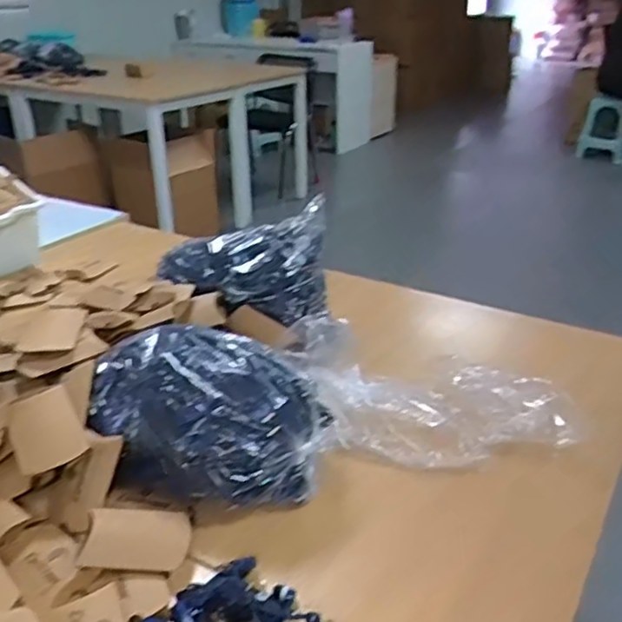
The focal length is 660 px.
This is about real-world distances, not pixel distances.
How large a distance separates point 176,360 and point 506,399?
14.28 inches

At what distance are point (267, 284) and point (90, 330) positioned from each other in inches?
8.92

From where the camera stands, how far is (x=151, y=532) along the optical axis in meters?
0.56

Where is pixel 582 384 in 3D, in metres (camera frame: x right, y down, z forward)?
(0.462, 0.125, 1.124)

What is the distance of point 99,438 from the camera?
598 mm

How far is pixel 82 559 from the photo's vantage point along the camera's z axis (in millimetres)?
534

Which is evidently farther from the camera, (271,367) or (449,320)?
(449,320)

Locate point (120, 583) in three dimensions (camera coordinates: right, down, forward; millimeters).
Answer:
(-151, 215, 521)

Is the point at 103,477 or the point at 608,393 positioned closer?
the point at 103,477

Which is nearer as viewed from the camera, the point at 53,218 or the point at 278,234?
the point at 278,234

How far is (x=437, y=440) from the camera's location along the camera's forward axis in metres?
0.69

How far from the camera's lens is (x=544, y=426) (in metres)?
0.73

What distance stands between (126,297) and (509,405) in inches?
17.81

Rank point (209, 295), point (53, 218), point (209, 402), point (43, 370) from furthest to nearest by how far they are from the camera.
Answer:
point (53, 218), point (209, 295), point (43, 370), point (209, 402)

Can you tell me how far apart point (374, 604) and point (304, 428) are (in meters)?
0.23

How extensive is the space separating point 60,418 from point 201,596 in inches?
9.00

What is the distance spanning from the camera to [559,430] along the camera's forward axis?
728mm

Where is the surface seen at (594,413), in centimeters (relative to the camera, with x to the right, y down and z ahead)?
(50.1, 18.2, 116.5)

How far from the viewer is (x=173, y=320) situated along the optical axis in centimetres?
73.3

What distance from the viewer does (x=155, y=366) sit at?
2.069 ft

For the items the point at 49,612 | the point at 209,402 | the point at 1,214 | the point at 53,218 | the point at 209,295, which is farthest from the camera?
the point at 53,218

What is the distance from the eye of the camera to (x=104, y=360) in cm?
67.0

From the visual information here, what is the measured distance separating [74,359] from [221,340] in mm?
171
